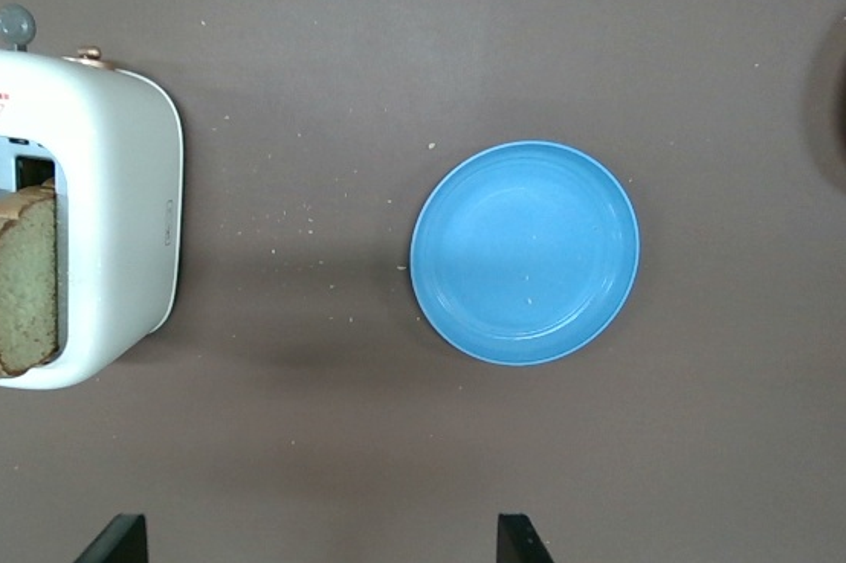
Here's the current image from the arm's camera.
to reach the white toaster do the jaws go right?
No
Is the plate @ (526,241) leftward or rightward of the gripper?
Right
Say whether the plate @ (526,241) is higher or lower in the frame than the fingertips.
Higher
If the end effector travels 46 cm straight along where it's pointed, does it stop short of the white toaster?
No
